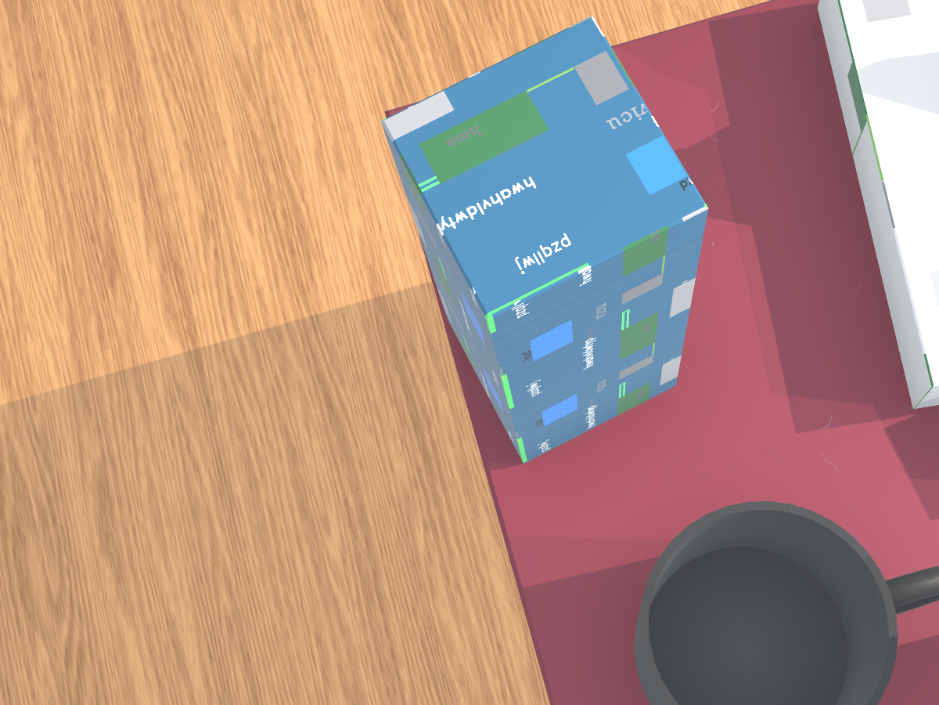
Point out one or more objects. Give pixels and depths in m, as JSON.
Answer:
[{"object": "box", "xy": [555, 233], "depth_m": 0.428}]

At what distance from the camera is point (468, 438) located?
1408 mm

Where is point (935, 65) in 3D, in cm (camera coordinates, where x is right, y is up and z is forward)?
(19.6, 12.0, 61.1)

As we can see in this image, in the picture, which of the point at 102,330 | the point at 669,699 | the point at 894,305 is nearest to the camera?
the point at 669,699

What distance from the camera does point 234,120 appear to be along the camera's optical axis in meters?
1.527

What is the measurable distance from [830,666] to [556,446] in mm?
141

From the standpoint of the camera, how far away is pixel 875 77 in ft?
2.006

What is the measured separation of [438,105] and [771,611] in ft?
0.868

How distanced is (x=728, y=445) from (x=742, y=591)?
62 mm

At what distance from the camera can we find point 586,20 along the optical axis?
44.7 centimetres

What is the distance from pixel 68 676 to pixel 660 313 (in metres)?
1.031

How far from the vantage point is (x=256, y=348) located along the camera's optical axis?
4.768ft

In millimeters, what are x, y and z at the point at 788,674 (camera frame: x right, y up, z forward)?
(127, -128, 579)

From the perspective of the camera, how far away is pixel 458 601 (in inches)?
53.73

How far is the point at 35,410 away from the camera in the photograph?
1.456 m

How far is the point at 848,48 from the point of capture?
618mm

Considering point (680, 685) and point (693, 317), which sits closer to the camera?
point (680, 685)

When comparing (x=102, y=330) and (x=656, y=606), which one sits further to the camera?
(x=102, y=330)
